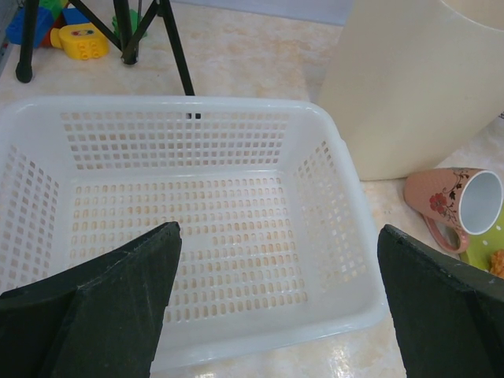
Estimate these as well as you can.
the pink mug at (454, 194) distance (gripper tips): 33.4 centimeters.
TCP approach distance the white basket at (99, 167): 20.1 centimeters.
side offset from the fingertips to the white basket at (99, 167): Left 21.2 centimeters.
